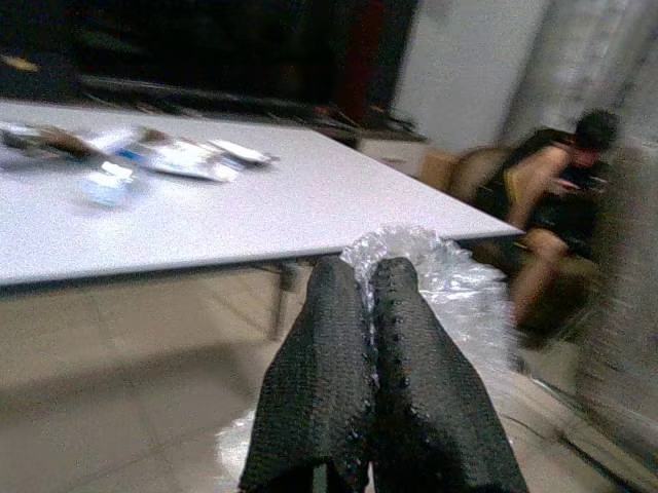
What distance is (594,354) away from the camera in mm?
832

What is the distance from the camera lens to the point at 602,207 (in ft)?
2.87

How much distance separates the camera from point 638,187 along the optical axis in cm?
82.3

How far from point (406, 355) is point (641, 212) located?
0.97m

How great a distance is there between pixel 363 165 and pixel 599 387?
0.66m

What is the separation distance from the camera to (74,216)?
425 millimetres

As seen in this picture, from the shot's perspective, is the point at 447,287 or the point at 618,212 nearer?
the point at 447,287

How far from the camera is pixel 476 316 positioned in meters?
0.12

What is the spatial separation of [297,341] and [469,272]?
6.6cm

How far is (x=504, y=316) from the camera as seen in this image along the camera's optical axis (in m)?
0.12

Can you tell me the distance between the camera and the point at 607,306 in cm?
82.6

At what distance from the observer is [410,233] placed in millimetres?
108

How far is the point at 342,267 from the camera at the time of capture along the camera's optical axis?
0.09 metres

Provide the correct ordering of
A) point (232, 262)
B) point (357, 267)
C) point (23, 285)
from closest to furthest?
point (357, 267) < point (23, 285) < point (232, 262)

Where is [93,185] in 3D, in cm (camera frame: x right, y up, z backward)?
(-25.1, 5.6, -44.3)

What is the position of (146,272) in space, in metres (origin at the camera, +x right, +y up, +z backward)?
(-0.162, -0.031, -0.368)

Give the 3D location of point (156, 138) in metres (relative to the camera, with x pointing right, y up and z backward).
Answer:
(-0.268, 0.155, -0.647)

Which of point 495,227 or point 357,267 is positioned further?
point 495,227

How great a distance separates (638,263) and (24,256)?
3.248 ft

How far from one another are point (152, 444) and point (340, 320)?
108.1cm

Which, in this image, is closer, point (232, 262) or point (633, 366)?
point (232, 262)

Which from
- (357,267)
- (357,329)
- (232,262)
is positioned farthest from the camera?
(232,262)
